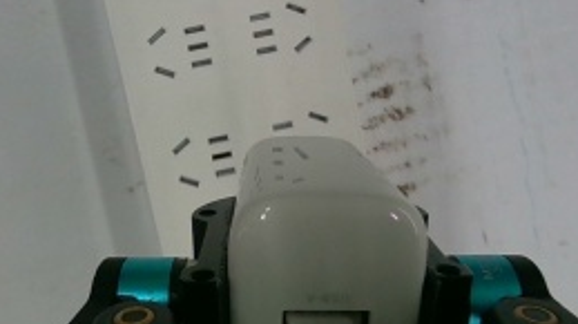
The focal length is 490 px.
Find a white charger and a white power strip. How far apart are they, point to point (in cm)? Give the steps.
White charger: pixel (329, 242), depth ≈ 7.4 cm
White power strip: pixel (226, 27), depth ≈ 18.3 cm
Offset across the image ≈ 7.6 cm
Depth offset = 18.3 - 7.4 = 10.9 cm
Straight-line distance = √(offset across the image² + depth offset²) = √(7.6² + 10.9²) = 13.3 cm
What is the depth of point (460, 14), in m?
0.218
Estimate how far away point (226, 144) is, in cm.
18.6
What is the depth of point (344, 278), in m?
0.075
